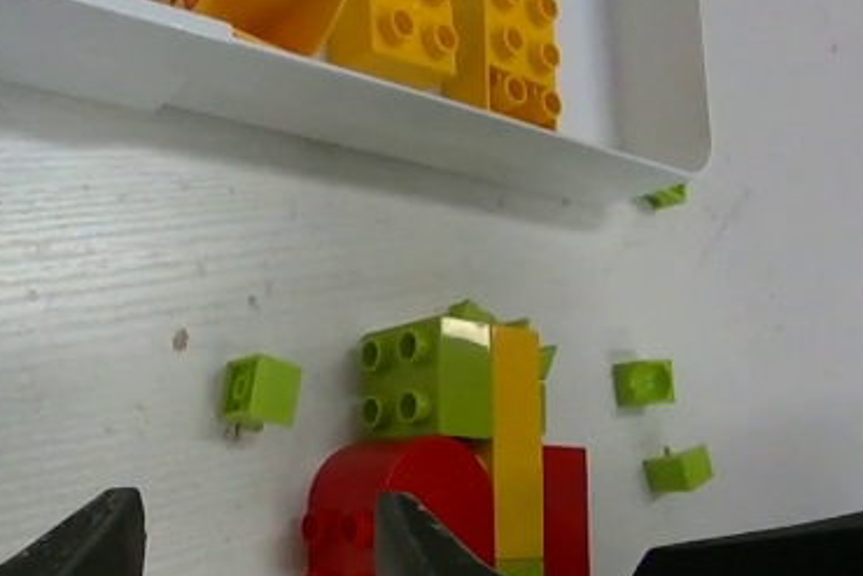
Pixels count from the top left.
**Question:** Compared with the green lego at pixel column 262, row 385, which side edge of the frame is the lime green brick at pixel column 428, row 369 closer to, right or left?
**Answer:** Right.

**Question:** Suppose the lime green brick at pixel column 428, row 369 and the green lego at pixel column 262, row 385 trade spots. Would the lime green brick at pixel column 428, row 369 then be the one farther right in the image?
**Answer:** No.

